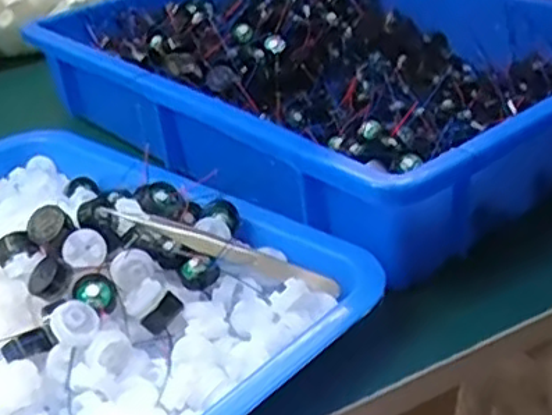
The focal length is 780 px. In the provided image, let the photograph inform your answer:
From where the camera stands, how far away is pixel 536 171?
1.470ft

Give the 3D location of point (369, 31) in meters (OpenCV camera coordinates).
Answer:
(0.073, -0.138, 0.612)

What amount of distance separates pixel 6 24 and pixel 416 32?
0.38 meters

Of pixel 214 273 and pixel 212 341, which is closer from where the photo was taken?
pixel 212 341

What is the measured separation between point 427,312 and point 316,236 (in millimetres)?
70

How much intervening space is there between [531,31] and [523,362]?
0.26 meters

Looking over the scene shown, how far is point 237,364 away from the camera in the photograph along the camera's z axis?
0.35 metres

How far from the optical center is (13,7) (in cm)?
74.1

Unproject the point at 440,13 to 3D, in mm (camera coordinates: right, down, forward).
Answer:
(129, -152, 609)

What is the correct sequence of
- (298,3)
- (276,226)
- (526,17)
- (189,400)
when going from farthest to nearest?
(298,3)
(526,17)
(276,226)
(189,400)

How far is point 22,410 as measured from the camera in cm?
33.9

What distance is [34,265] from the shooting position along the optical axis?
0.39 meters

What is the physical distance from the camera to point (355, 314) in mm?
353

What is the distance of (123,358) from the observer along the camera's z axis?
0.35m

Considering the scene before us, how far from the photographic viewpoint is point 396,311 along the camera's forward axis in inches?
15.51

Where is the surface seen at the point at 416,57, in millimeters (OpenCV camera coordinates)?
(111, -118, 613)

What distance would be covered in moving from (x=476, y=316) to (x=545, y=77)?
230mm

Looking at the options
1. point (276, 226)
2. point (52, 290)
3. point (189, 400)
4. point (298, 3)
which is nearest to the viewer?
point (189, 400)

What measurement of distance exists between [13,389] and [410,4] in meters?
0.44

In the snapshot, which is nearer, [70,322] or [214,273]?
[70,322]

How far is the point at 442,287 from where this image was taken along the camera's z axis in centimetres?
40.9

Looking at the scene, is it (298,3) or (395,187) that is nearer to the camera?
(395,187)

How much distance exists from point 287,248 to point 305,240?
0.040 feet
